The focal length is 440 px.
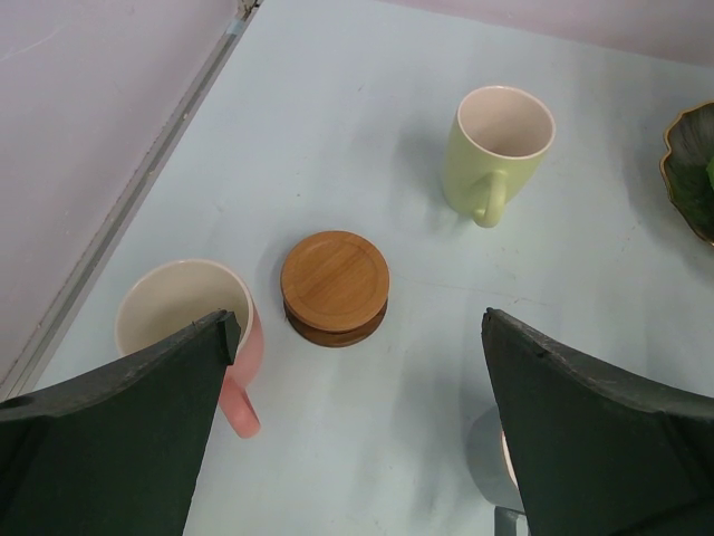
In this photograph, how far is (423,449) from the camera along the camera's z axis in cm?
33.1

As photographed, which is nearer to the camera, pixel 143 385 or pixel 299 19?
pixel 143 385

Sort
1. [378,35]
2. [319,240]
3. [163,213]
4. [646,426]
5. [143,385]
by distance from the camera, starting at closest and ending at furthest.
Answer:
[646,426]
[143,385]
[319,240]
[163,213]
[378,35]

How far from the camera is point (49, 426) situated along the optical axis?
0.065 metres

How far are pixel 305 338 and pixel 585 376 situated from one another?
0.294 meters

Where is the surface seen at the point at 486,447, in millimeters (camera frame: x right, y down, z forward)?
(80, 111, 275)

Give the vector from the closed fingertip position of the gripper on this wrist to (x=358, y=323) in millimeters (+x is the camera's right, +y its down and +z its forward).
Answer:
(0, 23, 195)

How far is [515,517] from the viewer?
0.908ft

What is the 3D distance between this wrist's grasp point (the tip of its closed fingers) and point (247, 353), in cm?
14.6

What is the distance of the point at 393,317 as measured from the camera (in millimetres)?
378

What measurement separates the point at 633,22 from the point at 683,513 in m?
0.657

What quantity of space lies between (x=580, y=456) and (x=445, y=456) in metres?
0.268

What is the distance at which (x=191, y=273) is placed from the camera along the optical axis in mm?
285

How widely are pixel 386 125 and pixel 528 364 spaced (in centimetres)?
41.5

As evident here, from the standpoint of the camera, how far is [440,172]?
0.454 m

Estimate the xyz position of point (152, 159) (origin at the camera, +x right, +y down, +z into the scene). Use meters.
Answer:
(-0.233, -0.126, 0.485)

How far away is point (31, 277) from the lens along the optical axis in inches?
14.86

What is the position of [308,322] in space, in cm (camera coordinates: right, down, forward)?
(-4.1, 4.0, 34.2)

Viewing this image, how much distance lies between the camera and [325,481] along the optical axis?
319mm

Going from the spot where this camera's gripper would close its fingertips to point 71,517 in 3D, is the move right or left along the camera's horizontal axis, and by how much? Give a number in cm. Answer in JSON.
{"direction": "left", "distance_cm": 4.6}

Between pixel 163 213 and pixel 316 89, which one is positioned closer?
pixel 163 213

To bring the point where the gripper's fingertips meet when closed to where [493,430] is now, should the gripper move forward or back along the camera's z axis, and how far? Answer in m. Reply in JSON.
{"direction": "forward", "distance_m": 0.116}

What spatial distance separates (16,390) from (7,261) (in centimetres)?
10.8

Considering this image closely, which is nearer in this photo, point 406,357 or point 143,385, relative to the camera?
point 143,385

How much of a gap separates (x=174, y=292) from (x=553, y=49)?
0.543 metres

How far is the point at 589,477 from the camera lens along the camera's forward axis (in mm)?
81

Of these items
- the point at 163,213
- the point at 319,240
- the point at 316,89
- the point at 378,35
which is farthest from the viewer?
the point at 378,35
